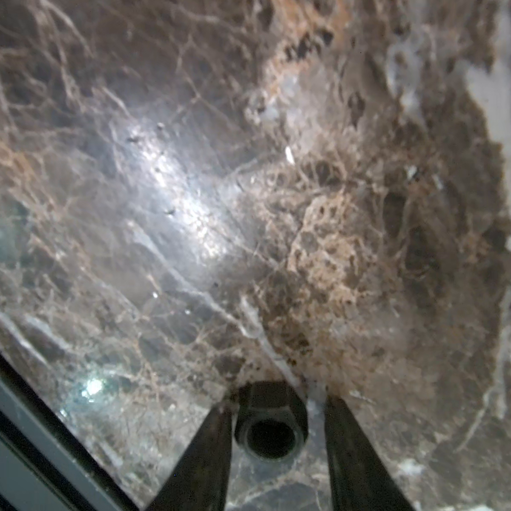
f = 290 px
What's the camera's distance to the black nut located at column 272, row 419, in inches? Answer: ~3.4 inches
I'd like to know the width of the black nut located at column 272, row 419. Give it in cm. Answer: ~2.2 centimeters
